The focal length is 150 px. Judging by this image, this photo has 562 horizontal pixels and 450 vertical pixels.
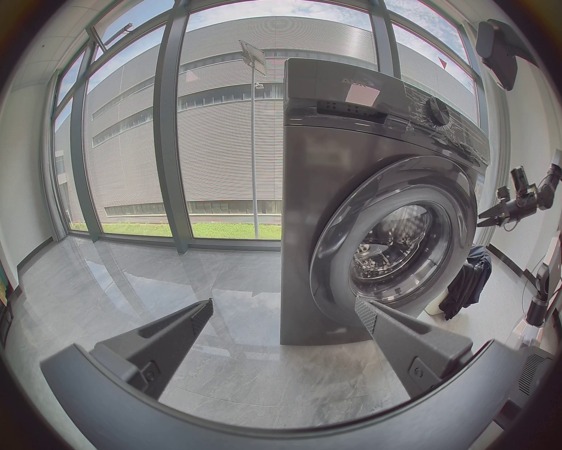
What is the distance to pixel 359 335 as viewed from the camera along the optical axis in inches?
18.42

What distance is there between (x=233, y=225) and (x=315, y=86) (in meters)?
1.093

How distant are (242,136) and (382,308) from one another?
3.464 ft

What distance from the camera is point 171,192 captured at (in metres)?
0.912

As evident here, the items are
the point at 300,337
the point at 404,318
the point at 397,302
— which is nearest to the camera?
the point at 404,318

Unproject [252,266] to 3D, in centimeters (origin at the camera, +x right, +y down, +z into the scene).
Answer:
(-18.7, 27.7, 98.7)

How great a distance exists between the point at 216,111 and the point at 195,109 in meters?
0.161

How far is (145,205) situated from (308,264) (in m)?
1.489

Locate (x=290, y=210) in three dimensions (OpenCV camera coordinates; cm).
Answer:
(1.7, -2.6, 27.4)

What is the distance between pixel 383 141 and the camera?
20.8cm

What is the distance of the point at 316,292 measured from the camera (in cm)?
31.7

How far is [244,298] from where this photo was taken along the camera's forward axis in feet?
2.430

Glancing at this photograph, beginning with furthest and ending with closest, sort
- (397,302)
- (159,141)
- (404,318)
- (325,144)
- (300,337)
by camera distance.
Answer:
(159,141) > (300,337) > (397,302) > (325,144) > (404,318)

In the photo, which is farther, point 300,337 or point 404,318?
point 300,337

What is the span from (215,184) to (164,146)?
444 millimetres

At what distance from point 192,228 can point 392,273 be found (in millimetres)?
1349

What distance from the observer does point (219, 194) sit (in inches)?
41.43

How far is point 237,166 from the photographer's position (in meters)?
0.965

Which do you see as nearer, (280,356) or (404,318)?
(404,318)

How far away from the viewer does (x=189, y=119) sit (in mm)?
815

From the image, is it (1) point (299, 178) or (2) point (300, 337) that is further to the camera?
(2) point (300, 337)

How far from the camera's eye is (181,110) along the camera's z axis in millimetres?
780

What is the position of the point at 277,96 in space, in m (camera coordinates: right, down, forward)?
(-0.016, -0.782, 0.759)
